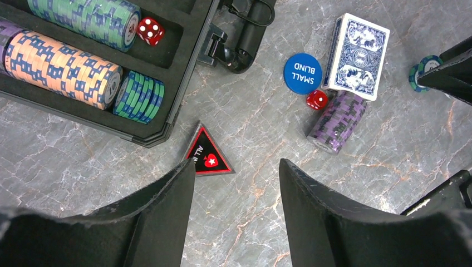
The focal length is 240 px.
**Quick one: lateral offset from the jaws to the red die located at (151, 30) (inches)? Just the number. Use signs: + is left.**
+2.9

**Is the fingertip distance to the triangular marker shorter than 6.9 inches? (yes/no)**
yes

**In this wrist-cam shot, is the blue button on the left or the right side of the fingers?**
right

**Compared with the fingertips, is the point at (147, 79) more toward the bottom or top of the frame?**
top

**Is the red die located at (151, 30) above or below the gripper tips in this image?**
above

